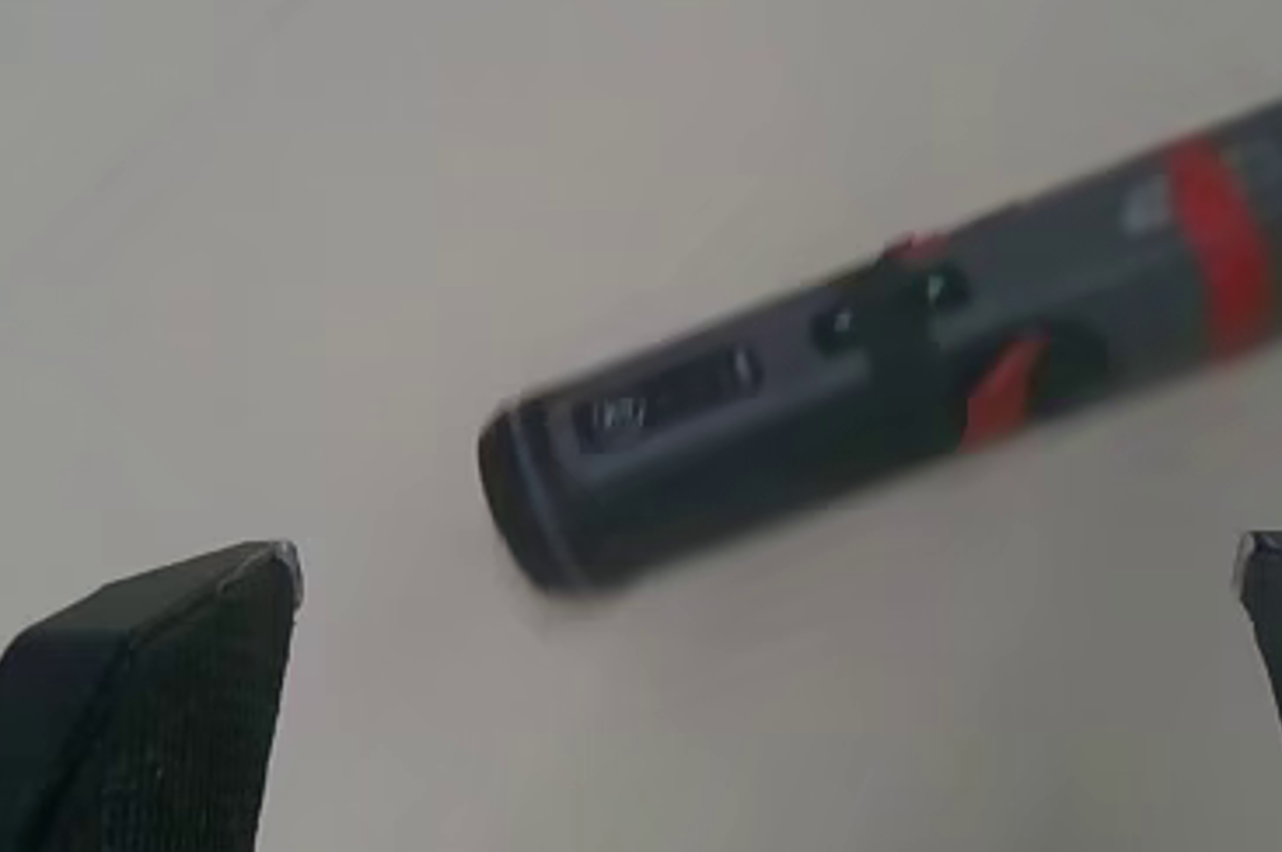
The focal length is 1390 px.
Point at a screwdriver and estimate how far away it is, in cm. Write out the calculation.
Location: (979, 329)
Edge pixels: (985, 214), (1061, 416)
Apparent span = sqrt((1061 - 985)^2 + (416 - 214)^2) = 216 px
True span ≈ 3.3 cm
Depth = focal length * true span / apparent span = 1390 * 3.3 / 216 = 21.2 cm
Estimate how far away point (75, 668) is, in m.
0.072
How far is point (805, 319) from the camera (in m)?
0.206
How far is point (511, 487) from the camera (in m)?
0.208
